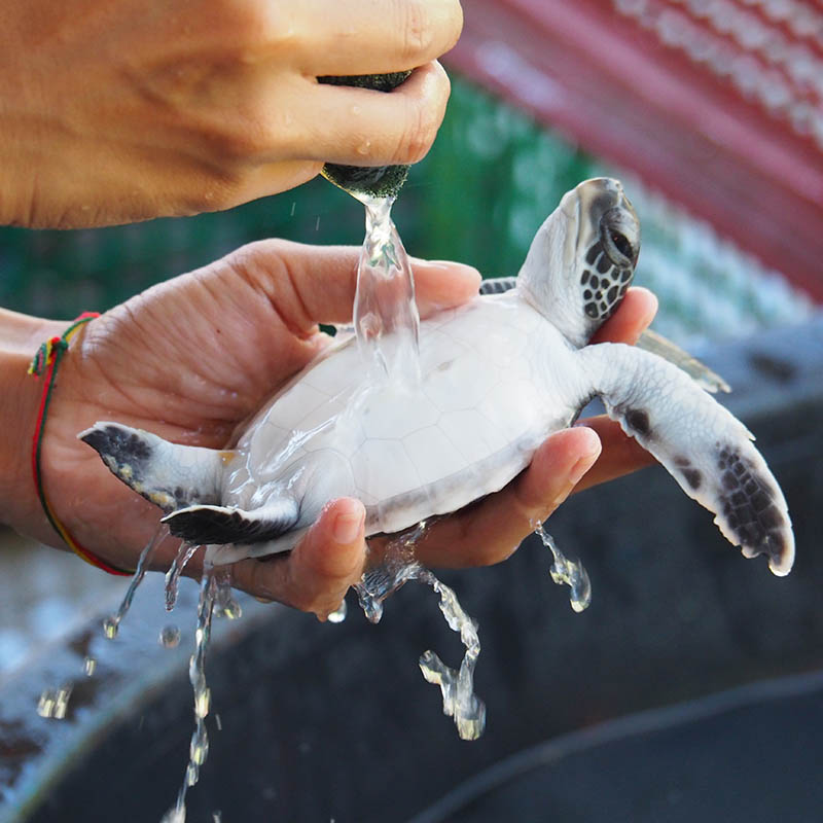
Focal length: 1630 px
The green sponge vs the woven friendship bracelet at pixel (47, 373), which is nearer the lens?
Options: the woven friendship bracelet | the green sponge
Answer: the green sponge
